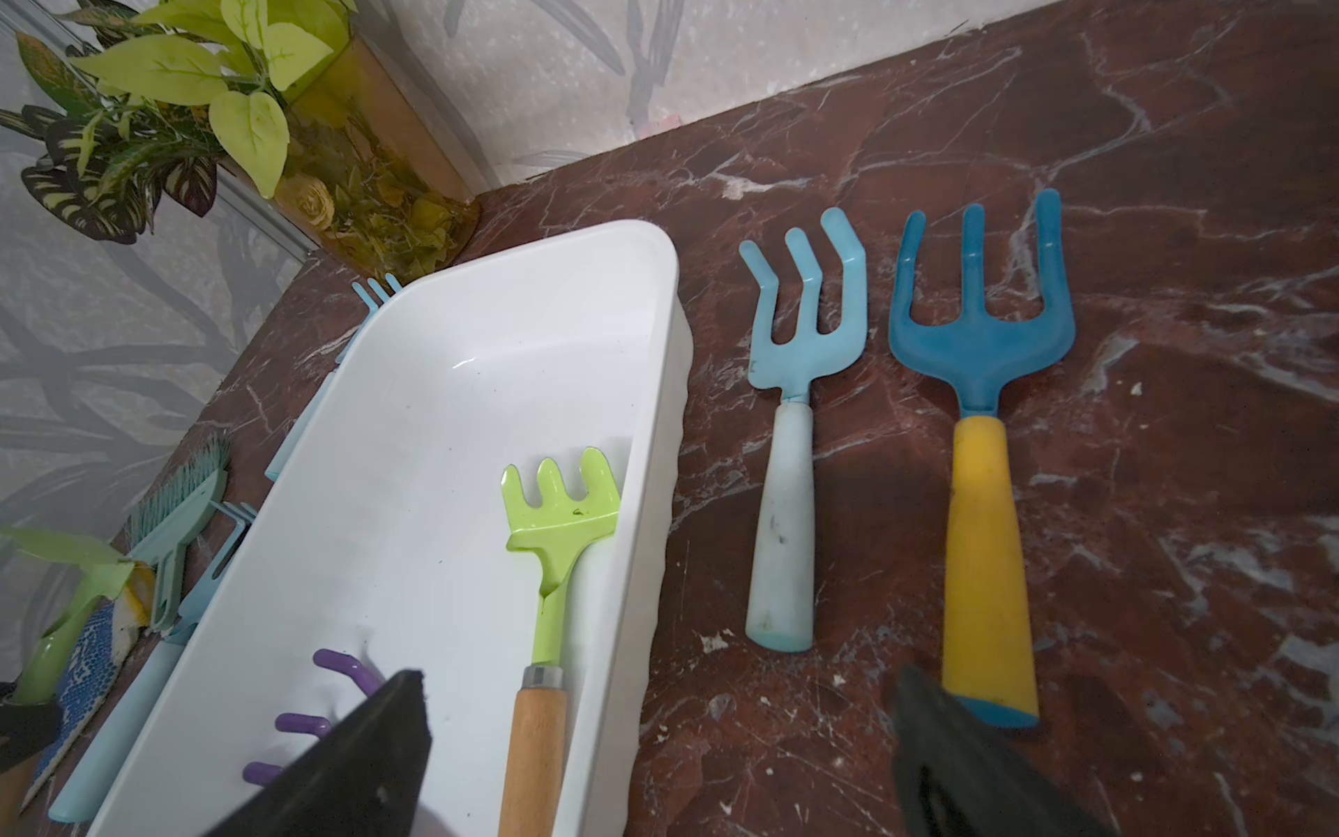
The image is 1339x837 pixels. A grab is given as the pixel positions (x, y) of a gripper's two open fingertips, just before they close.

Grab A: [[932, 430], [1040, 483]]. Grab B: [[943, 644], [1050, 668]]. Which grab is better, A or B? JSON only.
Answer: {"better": "A", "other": "off_balance"}

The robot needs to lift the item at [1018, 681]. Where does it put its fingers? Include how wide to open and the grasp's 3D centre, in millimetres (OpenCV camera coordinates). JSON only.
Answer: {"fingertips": [[896, 423], [1074, 439]], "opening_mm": 63, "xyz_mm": [138, 4, 200]}

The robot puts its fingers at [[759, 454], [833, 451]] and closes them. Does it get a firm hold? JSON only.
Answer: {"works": true}

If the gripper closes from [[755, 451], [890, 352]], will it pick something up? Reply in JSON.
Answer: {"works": false, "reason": "blocked"}

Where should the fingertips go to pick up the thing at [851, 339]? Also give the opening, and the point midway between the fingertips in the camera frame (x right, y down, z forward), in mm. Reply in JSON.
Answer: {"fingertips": [[764, 416], [865, 394]], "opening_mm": 50, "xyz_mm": [80, -8, 237]}

